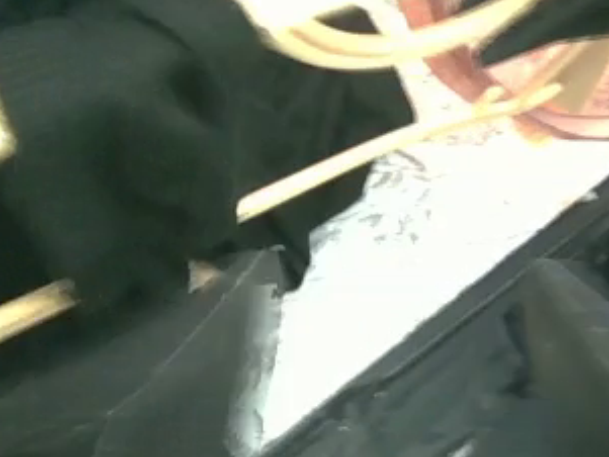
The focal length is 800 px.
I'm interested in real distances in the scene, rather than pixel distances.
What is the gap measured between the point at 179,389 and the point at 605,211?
20.53 inches

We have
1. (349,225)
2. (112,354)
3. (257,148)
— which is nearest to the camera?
(112,354)

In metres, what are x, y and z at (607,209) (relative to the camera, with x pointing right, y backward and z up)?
(0.223, -0.561, 0.014)

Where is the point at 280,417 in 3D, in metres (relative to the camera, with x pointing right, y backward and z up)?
(-0.012, -0.464, -0.107)

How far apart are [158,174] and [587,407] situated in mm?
74

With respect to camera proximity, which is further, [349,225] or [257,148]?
[349,225]

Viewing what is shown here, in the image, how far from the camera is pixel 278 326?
46.7cm

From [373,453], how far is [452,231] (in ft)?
0.485

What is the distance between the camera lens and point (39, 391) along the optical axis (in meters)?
0.090

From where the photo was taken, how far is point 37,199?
121 mm

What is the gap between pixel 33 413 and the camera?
0.080 metres

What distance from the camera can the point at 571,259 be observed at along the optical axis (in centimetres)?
54.4

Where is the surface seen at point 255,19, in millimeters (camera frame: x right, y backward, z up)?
(-8, -138, 36)

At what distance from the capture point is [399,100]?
0.488m

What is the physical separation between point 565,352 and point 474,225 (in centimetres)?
41.3

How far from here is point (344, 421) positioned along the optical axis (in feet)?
1.566

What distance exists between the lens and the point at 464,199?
52.2 cm

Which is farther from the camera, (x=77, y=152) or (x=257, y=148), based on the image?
(x=257, y=148)

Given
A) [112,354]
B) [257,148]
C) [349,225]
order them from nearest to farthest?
[112,354] → [257,148] → [349,225]

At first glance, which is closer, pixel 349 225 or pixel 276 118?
pixel 276 118

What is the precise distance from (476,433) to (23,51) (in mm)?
443

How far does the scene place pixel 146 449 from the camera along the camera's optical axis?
0.284 feet
